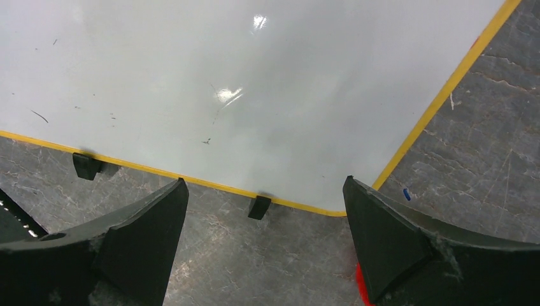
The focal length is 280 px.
How far must I translate sideways so my jaws align with the whiteboard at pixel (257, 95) in centimetres? left by 0.5 cm
How far does the hand need to go straight ahead to be even with the whiteboard in centimetres? 5.8 cm
